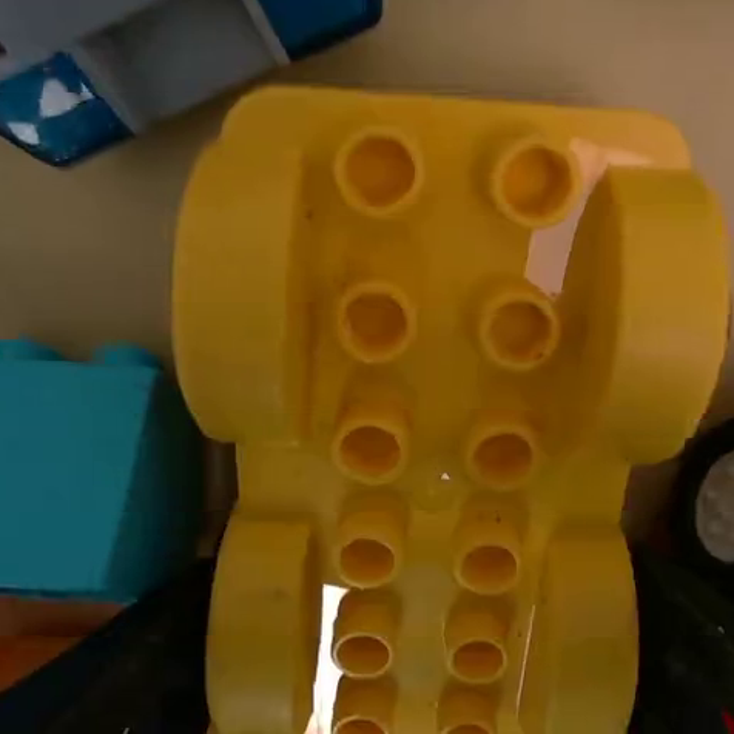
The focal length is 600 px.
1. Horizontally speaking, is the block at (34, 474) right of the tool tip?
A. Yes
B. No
B.
